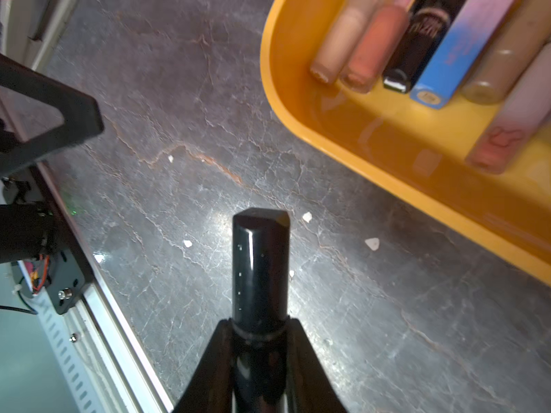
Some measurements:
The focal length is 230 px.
- camera range to the spot at [388, 305]: 6.6 inches.
- nearer of the spot at [340, 14] and the spot at [253, 226]: The spot at [253, 226].
- camera-to-spot at [455, 29] distance: 5.3 inches.
- the spot at [198, 314]-the spot at [372, 145] closer to camera: The spot at [372, 145].
- the spot at [393, 345] distance from lens: 6.6 inches.
- measured distance the spot at [198, 314] to the spot at [340, 14]: 9.8 inches.
